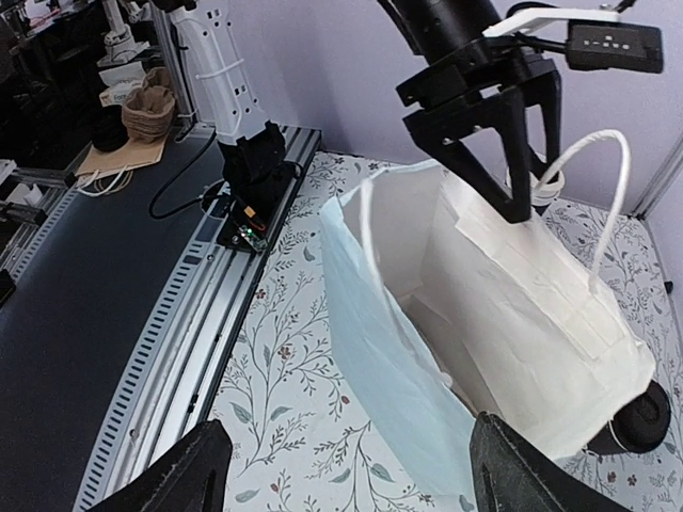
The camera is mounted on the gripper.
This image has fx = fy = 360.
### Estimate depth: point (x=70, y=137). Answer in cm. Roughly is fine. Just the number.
222

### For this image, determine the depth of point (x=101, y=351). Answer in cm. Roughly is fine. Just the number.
42

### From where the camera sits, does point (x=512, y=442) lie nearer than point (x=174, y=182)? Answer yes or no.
Yes

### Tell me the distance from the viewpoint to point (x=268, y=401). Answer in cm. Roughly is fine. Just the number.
40

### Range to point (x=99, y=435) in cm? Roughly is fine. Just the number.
35

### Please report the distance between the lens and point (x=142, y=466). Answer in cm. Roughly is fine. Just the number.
34

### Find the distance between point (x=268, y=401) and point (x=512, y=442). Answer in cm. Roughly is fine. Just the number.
38

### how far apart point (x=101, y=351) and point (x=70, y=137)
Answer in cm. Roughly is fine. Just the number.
275

